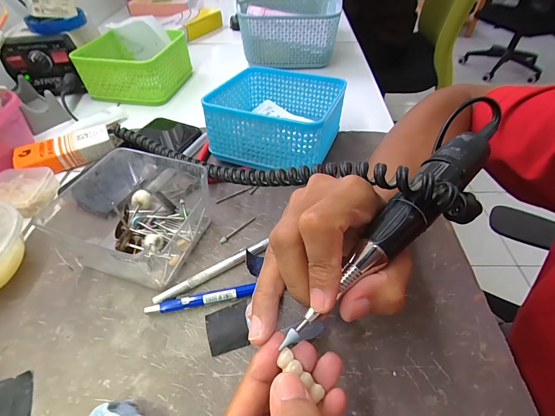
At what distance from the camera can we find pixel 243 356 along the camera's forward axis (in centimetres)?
20.8

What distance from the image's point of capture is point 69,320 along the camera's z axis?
0.228 meters

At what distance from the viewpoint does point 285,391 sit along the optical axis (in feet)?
0.439

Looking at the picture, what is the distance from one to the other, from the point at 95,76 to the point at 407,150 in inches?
17.03

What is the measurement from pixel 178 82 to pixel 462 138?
0.426 meters

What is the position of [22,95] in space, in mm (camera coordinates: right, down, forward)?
(-377, -166, 443)

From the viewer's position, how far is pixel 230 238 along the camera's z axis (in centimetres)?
27.5

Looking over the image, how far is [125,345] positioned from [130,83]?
1.177 feet

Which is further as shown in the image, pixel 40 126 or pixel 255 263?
pixel 40 126

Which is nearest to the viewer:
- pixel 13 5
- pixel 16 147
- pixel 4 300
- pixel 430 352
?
pixel 430 352

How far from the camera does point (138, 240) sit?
0.259 metres

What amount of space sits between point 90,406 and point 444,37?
140.0cm

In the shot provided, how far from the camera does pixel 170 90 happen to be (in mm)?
456

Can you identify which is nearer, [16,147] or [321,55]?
[16,147]

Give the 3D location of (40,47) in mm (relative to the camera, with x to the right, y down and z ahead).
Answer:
(-331, -224, 417)

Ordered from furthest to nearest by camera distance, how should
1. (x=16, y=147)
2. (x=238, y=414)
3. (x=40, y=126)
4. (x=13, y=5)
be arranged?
1. (x=13, y=5)
2. (x=40, y=126)
3. (x=16, y=147)
4. (x=238, y=414)

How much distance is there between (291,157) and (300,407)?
21.9 cm

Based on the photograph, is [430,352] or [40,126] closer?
[430,352]

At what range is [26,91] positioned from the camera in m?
0.443

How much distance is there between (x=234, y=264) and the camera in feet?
0.827

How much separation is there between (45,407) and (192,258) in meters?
0.131

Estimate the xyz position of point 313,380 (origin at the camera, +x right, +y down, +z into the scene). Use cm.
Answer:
(1.8, 8.7, 15.0)

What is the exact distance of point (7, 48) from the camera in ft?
1.337
